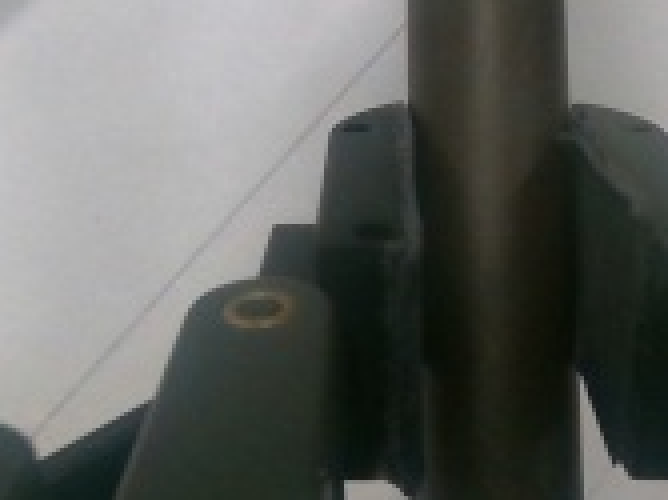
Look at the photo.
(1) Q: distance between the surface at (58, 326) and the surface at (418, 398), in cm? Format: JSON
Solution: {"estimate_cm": 11.4}
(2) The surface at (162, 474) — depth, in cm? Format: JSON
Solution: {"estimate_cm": 6.0}
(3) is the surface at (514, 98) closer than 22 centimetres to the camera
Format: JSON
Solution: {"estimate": true}
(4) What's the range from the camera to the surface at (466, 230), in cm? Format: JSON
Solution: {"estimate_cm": 8.9}
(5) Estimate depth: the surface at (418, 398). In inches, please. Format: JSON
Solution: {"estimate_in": 3.3}
